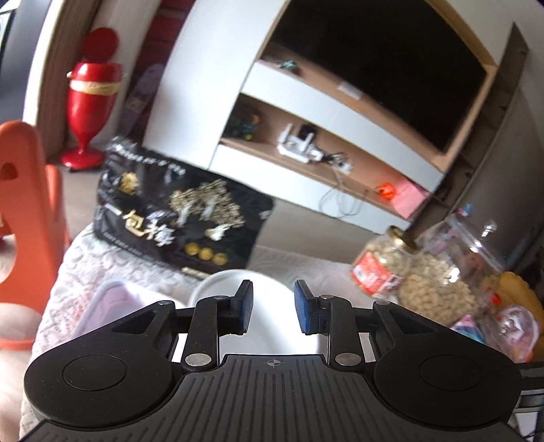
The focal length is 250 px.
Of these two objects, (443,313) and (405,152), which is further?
(405,152)

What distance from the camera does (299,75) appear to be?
4.657 ft

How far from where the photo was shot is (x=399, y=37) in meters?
1.22

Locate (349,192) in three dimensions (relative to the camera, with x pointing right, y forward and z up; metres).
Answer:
(0.555, 1.779, 0.229)

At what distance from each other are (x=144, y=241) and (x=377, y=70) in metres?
1.74

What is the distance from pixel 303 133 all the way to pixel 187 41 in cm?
106.3

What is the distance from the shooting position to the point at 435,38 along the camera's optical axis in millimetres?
1191

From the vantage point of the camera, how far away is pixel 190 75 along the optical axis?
1186mm

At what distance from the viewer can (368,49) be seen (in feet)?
4.21

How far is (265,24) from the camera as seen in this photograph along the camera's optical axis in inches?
41.80

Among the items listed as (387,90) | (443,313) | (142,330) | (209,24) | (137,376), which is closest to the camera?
(137,376)

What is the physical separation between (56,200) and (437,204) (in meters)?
2.69

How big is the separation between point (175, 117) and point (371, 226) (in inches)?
65.11

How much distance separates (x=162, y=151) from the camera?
4.677 feet

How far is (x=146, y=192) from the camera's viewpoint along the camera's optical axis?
29.4 centimetres

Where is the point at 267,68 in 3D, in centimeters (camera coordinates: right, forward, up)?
(-2.7, 122.8, 86.4)

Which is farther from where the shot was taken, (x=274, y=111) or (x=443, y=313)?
(x=274, y=111)

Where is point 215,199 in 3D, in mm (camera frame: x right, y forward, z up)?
(-72, 313, 31)

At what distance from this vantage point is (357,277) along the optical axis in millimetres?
537

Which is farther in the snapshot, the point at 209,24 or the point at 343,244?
the point at 343,244

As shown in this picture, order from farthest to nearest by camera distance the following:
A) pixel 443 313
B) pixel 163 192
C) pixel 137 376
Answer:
pixel 443 313
pixel 163 192
pixel 137 376

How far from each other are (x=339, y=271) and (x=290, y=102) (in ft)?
3.76

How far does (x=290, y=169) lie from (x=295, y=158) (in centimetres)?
18.6
